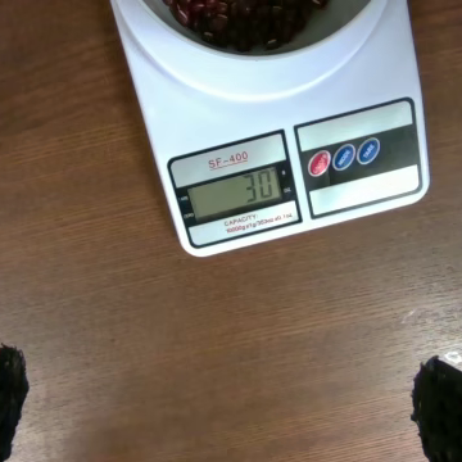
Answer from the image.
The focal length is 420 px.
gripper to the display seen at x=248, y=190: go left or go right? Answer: right
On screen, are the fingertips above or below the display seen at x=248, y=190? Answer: below
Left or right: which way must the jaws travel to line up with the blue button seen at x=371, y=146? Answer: right
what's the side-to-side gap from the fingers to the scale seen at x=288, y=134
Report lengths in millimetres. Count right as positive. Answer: 34
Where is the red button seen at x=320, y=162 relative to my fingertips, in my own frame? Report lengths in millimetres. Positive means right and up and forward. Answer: [53, 3, 162]
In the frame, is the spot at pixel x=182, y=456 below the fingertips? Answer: yes
